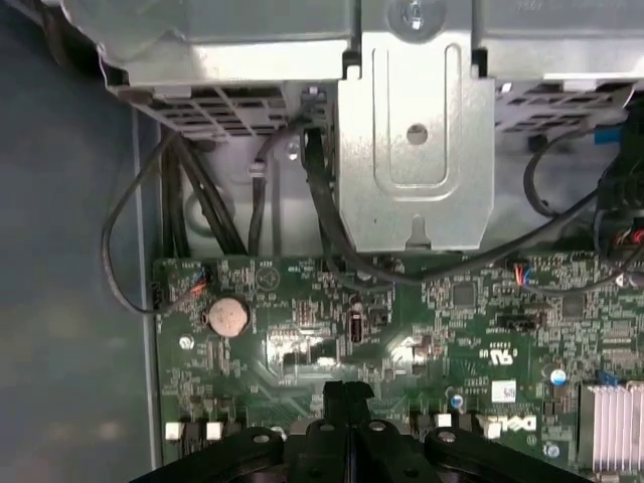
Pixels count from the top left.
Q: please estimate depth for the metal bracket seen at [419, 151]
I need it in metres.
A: The metal bracket seen at [419, 151] appears at a camera distance of 0.123m.
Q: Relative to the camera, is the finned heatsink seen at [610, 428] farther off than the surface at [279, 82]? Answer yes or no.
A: yes
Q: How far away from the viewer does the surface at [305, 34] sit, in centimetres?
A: In this image, the depth of the surface at [305, 34] is roughly 12.2cm.
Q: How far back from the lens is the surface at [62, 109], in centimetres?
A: The distance from the camera to the surface at [62, 109] is 14.1cm.
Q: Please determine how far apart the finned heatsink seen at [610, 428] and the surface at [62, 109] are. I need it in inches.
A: A string stretched from the finned heatsink seen at [610, 428] to the surface at [62, 109] would measure 11.4in.
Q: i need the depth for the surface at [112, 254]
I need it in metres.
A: The surface at [112, 254] appears at a camera distance of 0.172m.
